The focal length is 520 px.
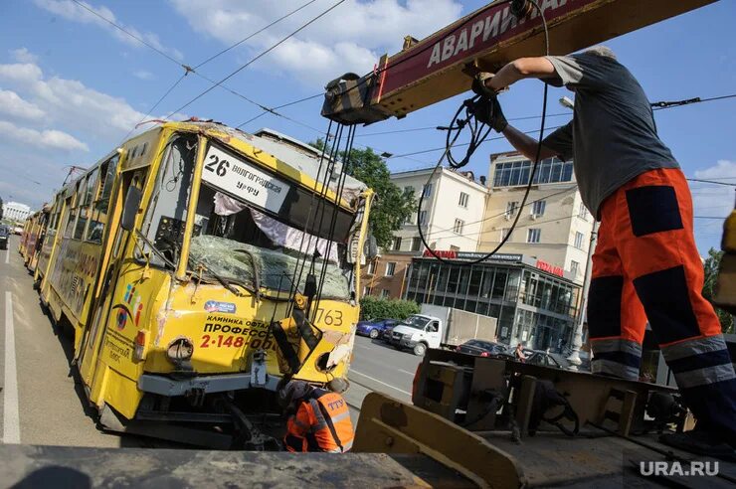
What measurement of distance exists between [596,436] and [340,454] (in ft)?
4.33

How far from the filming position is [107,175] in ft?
24.5

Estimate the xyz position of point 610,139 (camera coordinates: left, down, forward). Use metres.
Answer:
(-1.10, -0.48, 2.35)

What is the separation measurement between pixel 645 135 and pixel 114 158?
688 cm

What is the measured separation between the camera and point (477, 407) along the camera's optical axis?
190cm

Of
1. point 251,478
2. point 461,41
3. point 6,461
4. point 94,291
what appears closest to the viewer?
point 6,461

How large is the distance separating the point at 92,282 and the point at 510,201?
148 ft

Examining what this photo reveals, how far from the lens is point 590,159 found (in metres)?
2.43

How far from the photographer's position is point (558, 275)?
1554 inches

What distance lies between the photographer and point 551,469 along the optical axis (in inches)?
59.9

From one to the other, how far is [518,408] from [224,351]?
134 inches

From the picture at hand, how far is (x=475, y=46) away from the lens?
3645mm

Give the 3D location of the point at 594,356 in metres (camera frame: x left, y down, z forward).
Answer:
(-1.16, 0.57, 2.66)

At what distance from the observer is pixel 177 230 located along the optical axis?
4.86m

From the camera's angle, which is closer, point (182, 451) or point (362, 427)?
point (182, 451)

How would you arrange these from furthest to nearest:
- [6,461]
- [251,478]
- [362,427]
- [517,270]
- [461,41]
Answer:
[517,270] > [461,41] > [362,427] > [251,478] > [6,461]

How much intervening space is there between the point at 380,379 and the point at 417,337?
13.7 m

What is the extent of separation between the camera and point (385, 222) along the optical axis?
36.4 m

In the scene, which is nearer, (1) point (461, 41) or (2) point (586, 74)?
(2) point (586, 74)

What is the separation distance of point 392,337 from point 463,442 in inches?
1016

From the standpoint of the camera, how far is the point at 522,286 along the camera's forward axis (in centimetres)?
3716

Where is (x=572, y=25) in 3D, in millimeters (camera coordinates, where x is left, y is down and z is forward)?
(-1205, -1293, 3055)
